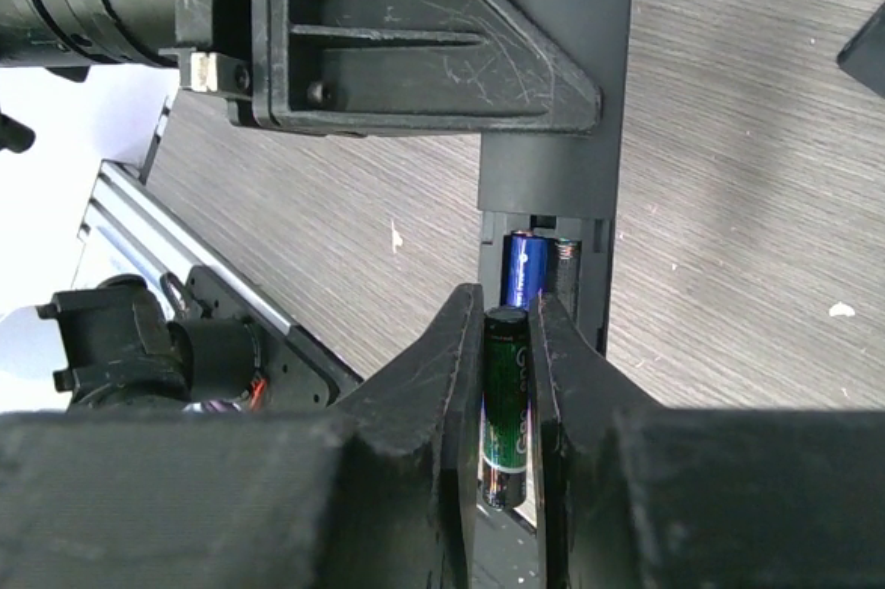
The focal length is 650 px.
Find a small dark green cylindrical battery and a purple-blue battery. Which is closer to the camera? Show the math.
Small dark green cylindrical battery: pixel (505, 339), depth ≈ 12.7 cm
Purple-blue battery: pixel (528, 249), depth ≈ 17.8 cm
Comparison: 12.7 < 17.8
Closer to the camera: small dark green cylindrical battery
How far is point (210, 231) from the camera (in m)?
0.569
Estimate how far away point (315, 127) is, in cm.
16.8
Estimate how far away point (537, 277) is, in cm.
17.8
